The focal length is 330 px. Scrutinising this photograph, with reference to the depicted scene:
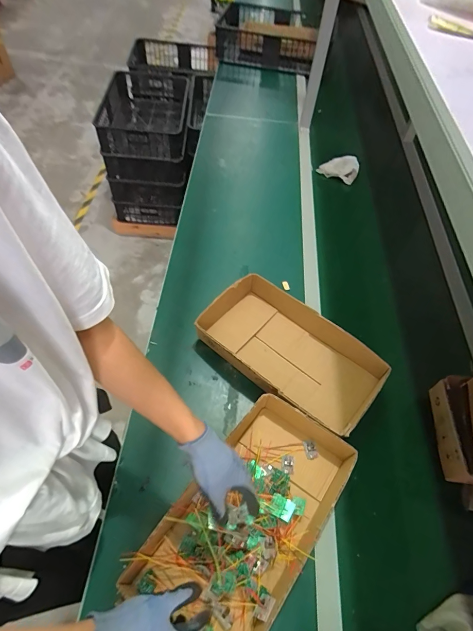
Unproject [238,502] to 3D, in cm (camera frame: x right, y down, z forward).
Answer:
(0.4, 34.5, 57.8)

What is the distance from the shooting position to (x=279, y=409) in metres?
0.722

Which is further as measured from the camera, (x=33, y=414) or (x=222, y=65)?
(x=222, y=65)

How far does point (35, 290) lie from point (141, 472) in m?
0.481

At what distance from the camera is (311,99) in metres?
1.490

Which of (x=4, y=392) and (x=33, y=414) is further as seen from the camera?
(x=33, y=414)

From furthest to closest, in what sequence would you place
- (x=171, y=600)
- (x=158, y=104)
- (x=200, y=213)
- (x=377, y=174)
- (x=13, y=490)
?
(x=158, y=104), (x=377, y=174), (x=200, y=213), (x=171, y=600), (x=13, y=490)

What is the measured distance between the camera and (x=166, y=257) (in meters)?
1.954

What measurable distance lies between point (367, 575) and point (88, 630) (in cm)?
49.7

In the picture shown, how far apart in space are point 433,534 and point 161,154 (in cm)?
177.2

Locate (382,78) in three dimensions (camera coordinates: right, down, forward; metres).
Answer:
(0.601, -0.959, 1.471)

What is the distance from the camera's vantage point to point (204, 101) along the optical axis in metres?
1.969

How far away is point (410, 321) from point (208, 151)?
3.355ft

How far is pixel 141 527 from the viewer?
58.0cm

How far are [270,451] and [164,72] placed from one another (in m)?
2.199

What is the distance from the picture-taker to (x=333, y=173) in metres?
1.255

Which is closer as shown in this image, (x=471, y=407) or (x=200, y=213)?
(x=471, y=407)

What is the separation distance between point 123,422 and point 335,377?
488 mm

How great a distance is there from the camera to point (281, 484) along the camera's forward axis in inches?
24.66

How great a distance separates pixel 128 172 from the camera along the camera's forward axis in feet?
5.720

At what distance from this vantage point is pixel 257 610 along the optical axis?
0.477m

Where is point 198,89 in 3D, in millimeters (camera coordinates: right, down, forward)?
(-203, -1217, 1967)

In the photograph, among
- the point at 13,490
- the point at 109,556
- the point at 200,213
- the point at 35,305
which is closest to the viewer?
the point at 35,305
